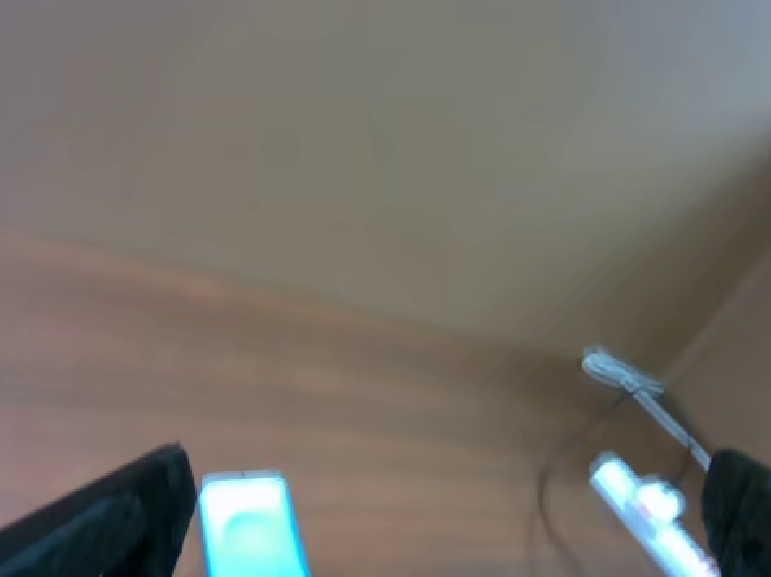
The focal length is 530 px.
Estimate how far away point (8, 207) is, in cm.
53.9
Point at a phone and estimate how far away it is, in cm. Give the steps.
Pixel: (251, 533)
Edge pixels: (204, 530), (297, 522)
Size in pixels = sqrt((297 - 204)^2 + (530 - 522)^2) = 93 px
True size ≈ 6.9 cm
Depth = focal length * true size / size in pixels = 530 * 6.9 / 93 = 39.3 cm
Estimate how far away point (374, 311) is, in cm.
78.4
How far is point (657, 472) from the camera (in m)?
0.805
